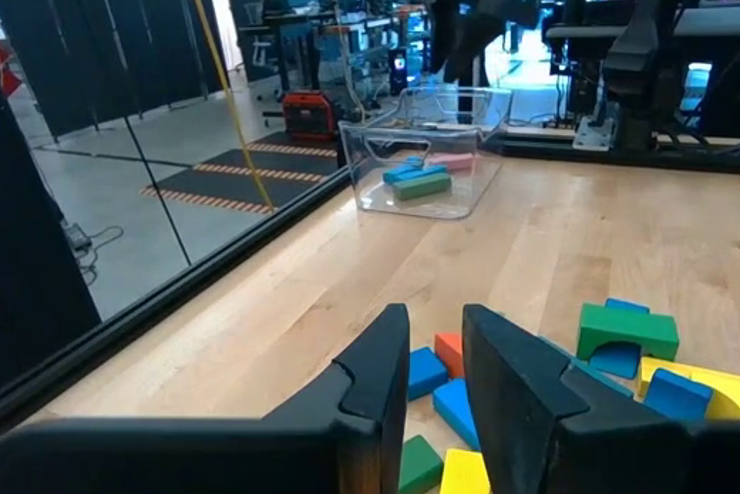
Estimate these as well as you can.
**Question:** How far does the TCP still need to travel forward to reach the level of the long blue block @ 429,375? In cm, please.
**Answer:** 16.1 centimetres

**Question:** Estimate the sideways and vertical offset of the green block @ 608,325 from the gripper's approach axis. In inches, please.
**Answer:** Right 5.4 inches, then down 3.8 inches

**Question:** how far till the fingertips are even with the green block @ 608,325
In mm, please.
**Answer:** 179 millimetres

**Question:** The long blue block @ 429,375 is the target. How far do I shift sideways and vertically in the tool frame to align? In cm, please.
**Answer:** Right 1.5 centimetres, then down 12.3 centimetres

